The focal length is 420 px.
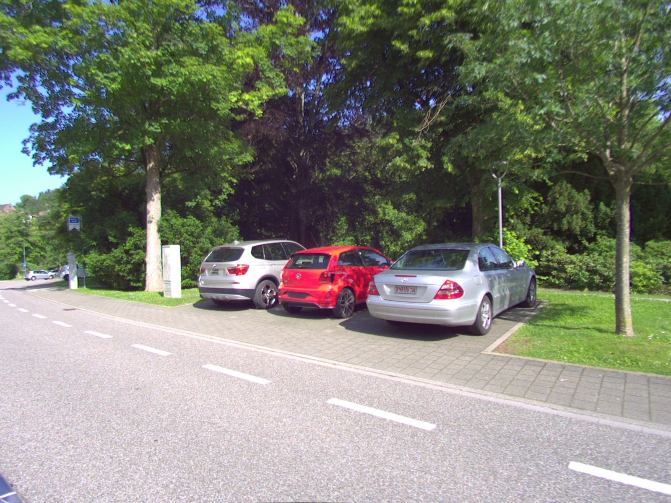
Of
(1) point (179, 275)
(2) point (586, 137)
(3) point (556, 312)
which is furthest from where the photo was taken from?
(1) point (179, 275)

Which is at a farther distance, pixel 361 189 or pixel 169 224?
pixel 361 189

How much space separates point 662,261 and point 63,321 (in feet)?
62.3

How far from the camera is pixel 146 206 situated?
1843 cm

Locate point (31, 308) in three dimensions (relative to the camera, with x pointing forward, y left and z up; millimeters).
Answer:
(12337, 9455, -1730)

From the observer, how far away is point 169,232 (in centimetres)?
1729

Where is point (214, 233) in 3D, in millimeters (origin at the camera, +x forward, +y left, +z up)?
(18588, 5492, 780)

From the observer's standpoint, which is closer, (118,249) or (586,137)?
(586,137)

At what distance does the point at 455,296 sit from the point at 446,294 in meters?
0.12

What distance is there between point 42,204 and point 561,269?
118 ft

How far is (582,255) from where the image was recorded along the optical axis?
63.7 ft

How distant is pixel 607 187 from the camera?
1833 centimetres

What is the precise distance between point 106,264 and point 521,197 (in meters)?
17.2

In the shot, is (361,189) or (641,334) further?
(361,189)

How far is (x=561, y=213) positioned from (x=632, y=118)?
1648cm

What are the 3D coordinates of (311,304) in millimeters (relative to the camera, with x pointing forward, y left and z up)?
(8401, 496, -1045)

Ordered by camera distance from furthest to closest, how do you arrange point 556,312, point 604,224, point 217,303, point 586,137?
point 604,224 > point 217,303 > point 556,312 > point 586,137

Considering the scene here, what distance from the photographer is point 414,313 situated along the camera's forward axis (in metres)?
6.44

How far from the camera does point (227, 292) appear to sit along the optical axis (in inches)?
381

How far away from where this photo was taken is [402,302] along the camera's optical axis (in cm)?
664

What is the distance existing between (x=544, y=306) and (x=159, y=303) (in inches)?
396

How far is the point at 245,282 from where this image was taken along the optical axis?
9.63 m

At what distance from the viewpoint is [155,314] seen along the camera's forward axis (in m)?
10.2
